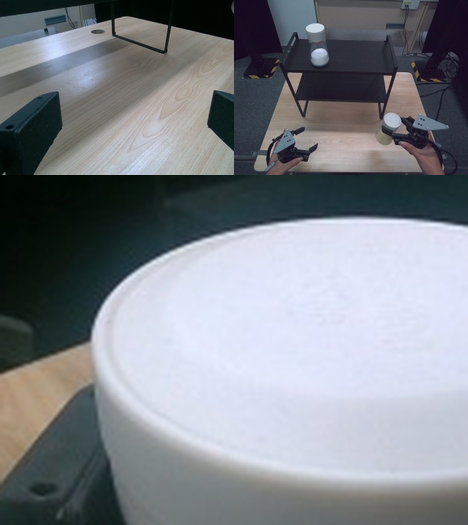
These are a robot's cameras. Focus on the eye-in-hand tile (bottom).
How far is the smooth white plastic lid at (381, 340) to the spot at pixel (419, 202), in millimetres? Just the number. 373
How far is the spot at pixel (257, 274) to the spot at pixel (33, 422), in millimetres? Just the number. 513
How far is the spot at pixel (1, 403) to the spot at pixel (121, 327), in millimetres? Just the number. 554
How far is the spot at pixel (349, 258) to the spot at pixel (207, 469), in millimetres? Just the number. 31
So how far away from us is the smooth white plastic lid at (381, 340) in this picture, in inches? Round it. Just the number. 2
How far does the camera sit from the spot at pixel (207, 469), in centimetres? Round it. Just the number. 5
